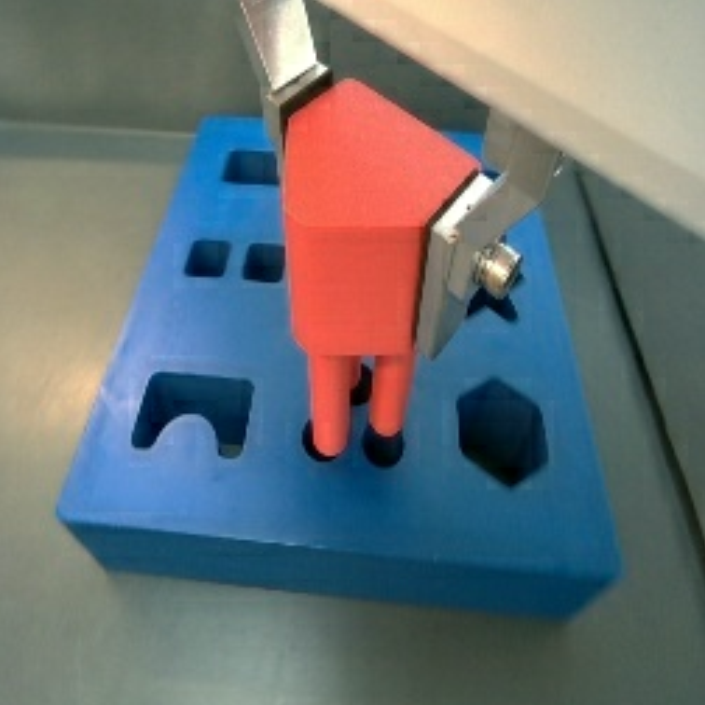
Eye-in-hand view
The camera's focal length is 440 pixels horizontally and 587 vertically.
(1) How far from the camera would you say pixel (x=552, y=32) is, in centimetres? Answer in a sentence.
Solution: From the viewpoint of this photo, pixel (x=552, y=32) is 6.5 centimetres away.
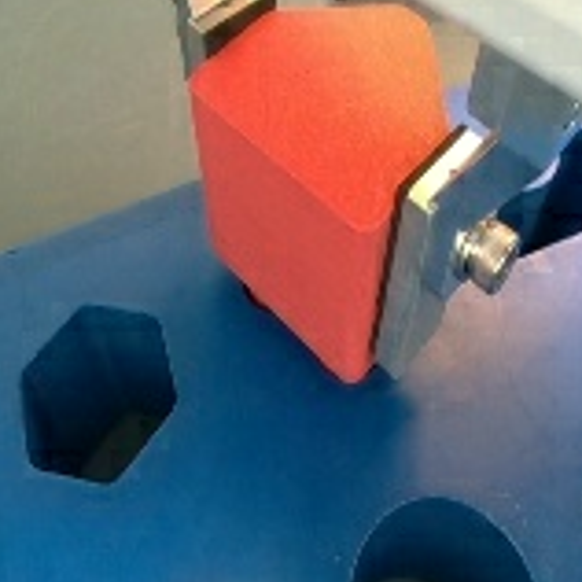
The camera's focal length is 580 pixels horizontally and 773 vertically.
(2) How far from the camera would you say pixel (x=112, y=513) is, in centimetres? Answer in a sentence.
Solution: From the viewpoint of this photo, pixel (x=112, y=513) is 13.6 centimetres away.
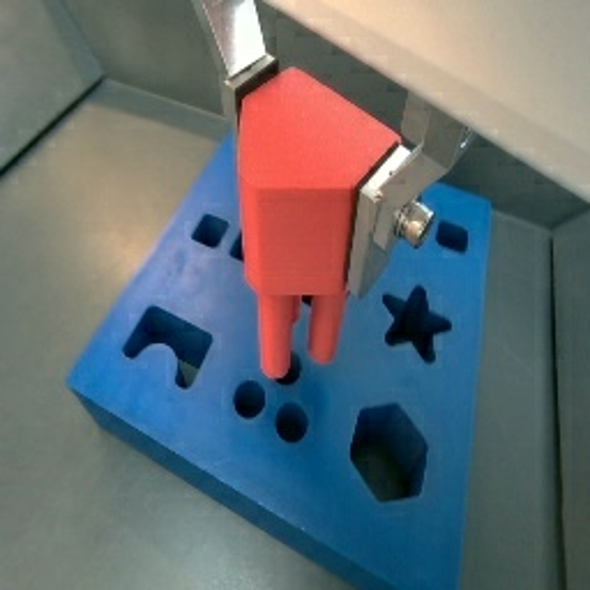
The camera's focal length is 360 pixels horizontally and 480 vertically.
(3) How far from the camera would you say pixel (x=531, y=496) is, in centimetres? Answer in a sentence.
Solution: From the viewpoint of this photo, pixel (x=531, y=496) is 23.3 centimetres away.
